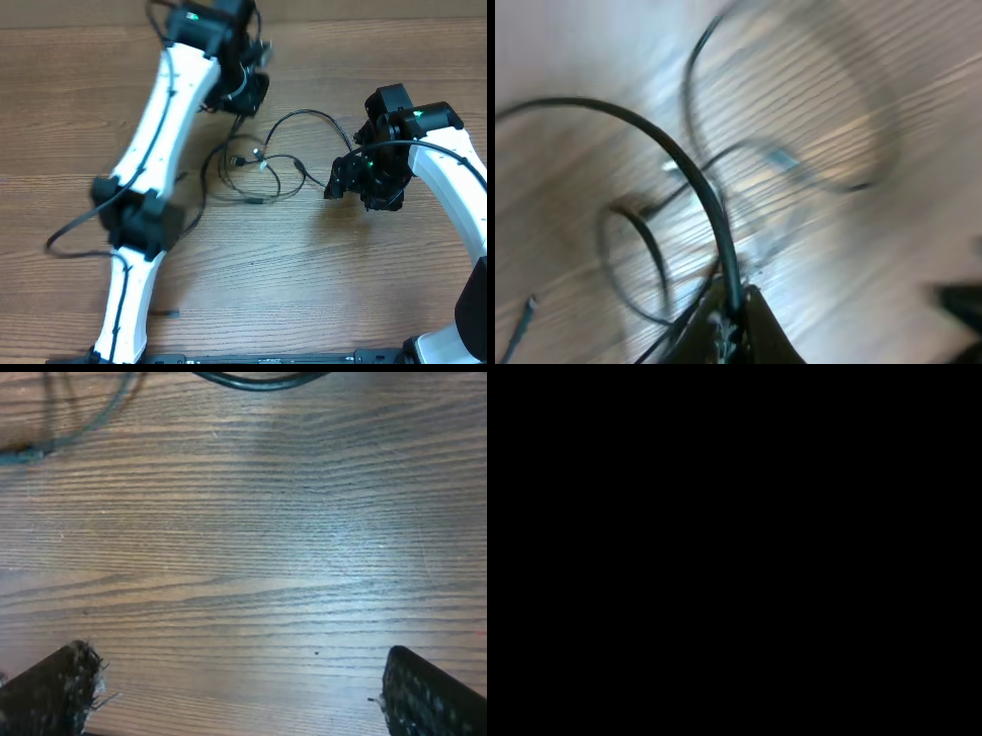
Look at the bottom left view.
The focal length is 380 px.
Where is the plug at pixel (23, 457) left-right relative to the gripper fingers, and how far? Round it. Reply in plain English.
13 cm to the left, more or less.
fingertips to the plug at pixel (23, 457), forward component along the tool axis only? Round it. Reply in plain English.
I'd say 14 cm.
